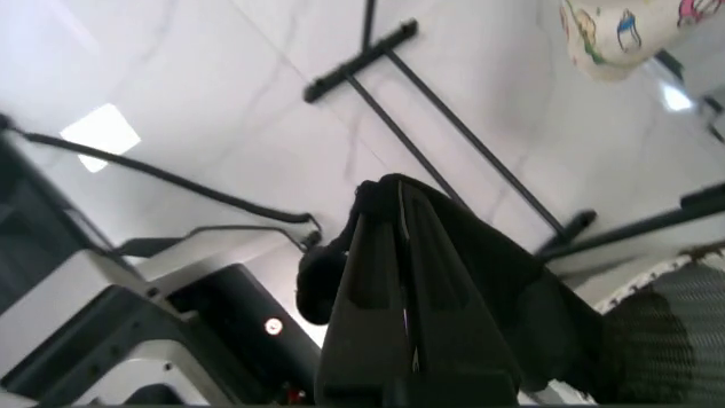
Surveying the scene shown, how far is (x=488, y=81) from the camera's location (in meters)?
1.09

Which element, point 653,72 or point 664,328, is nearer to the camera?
point 664,328

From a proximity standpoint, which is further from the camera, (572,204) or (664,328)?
(572,204)

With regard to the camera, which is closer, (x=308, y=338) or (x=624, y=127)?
(x=308, y=338)

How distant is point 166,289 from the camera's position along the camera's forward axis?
622 mm

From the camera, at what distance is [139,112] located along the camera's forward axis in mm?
965

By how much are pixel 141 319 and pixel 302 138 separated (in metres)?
0.67

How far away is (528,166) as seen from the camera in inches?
40.53

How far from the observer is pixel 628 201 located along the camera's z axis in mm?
1027

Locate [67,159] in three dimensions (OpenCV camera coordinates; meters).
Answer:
(-0.741, -0.110, 0.915)

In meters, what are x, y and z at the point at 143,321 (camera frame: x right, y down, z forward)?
(-0.237, 0.127, 0.397)

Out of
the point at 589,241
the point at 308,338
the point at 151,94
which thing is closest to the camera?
the point at 308,338

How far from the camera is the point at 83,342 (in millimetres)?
380

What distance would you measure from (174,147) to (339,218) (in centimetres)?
46.4

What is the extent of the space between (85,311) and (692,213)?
78.2cm

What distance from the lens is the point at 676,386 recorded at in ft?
2.50

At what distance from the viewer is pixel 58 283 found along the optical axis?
0.38 metres

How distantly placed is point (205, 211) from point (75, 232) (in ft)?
1.75

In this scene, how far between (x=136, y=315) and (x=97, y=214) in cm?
64.1

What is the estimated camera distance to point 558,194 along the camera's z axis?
101.5cm

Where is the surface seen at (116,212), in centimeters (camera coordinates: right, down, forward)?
(-60.1, 2.1, 89.6)

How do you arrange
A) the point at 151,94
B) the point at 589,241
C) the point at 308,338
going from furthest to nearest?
the point at 151,94 > the point at 589,241 > the point at 308,338

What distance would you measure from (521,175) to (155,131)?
98.6 centimetres
